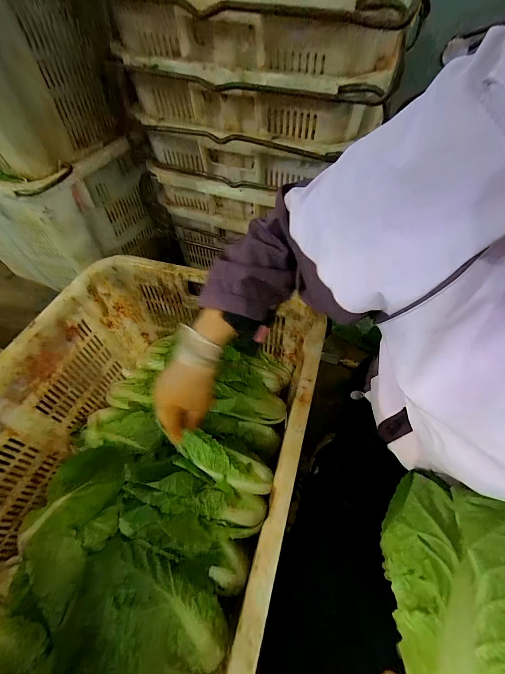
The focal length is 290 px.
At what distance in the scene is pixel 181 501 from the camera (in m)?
0.44

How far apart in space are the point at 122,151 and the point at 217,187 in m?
0.23

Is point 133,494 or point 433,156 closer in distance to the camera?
point 433,156

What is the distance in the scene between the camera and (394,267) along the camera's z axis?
192 mm

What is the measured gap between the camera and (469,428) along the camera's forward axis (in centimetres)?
18.4

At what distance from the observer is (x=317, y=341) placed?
1.489 feet

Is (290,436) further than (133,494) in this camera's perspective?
No

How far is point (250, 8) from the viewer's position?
33.7 cm

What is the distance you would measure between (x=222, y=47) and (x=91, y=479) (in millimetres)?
734

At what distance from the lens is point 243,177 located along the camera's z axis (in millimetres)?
565

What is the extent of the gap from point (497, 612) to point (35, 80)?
820mm

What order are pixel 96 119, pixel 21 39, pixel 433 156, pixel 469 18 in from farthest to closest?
pixel 96 119
pixel 21 39
pixel 469 18
pixel 433 156

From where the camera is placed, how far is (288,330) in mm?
577

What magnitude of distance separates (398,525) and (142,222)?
2.560ft

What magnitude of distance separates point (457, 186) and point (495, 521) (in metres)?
0.23

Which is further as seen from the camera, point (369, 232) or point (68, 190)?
point (68, 190)

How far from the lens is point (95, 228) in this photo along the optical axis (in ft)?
2.17

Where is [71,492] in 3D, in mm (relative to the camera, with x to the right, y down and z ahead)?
(-326, 279, 516)

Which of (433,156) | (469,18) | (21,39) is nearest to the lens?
(433,156)

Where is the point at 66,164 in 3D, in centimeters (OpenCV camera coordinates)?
(-35.2, -32.7, 54.4)

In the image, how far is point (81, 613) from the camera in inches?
16.31

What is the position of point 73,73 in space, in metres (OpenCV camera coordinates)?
(-0.315, -0.463, 0.504)

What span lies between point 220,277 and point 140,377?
1.326ft
